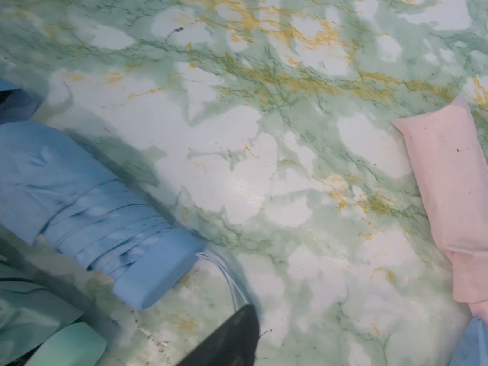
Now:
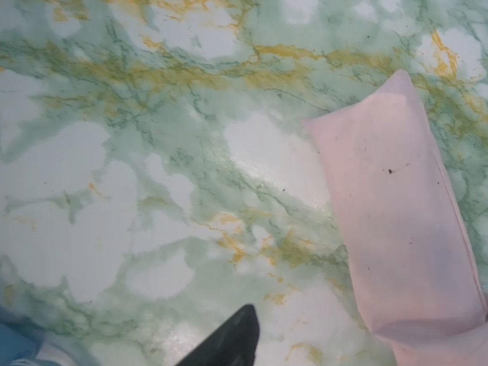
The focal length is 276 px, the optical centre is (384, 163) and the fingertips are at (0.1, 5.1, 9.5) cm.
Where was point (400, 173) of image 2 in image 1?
[463, 152]
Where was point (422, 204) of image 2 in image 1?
[475, 173]
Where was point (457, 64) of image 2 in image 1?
out of view
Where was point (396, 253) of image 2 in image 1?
[460, 198]
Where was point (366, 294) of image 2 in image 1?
[440, 222]
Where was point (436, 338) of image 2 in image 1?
[482, 250]
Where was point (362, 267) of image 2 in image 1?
[439, 205]
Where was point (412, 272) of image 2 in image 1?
[468, 212]
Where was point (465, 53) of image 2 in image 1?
out of view
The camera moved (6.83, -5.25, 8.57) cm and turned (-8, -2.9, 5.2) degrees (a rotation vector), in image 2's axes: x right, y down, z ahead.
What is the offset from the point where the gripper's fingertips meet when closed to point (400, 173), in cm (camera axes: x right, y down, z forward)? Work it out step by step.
In image 1: (463, 152)
Lens distortion: small
With the camera's turn undone = (463, 152) rotated by (8, 2.9, -5.2) degrees = (477, 104)
Shift in x = 477 - 400 = 77 px
Pixels from centre = 477 - 384 = 93 px
Depth = (focal length * move right - pixels from centre * move ahead) / shift = (276 * 6.83 - 93 * 8.57) / 77 = (1885.08 - 797.01) / 77 = 1088.07 / 77 = 14.1 cm
Right of the camera = (x - centre x) * depth / focal length = (400 - 384) * 14.1 / 276 = 0.8 cm
Down from the camera = (y - centre y) * depth / focal length = (173 - 163) * 14.1 / 276 = 0.5 cm
From the fingertips = (right, down, depth) - fingertips = (0.8, 0.5, 14.1) - (0.1, 5.1, 9.5) = (0.7, -4.6, 4.6) cm
Would closing now pinch that exact spot? no
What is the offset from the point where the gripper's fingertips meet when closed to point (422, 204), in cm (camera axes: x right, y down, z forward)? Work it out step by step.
In image 1: (475, 173)
Lens distortion: small
With the camera's turn undone = (475, 173) rotated by (8, 2.9, -5.2) degrees = (490, 125)
Shift in y = 125 - 204 = -79 px
Pixels from centre = 125 - 163 = -38 px
Depth = (focal length * move down - pixels from centre * move ahead) / shift = (276 * (-5.25) - (-38) * 8.57) / (-79) = (-1449 - (-325.66)) / (-79) = -1123.34 / (-79) = 14.2 cm
Right of the camera = (x - centre x) * depth / focal length = (422 - 384) * 14.2 / 276 = 2.0 cm
Down from the camera = (y - centre y) * depth / focal length = (204 - 163) * 14.2 / 276 = 2.1 cm
From the fingertips = (right, down, depth) - fingertips = (2.0, 2.1, 14.2) - (0.1, 5.1, 9.5) = (1.9, -3.0, 4.7) cm
Would closing now pinch that exact spot? no
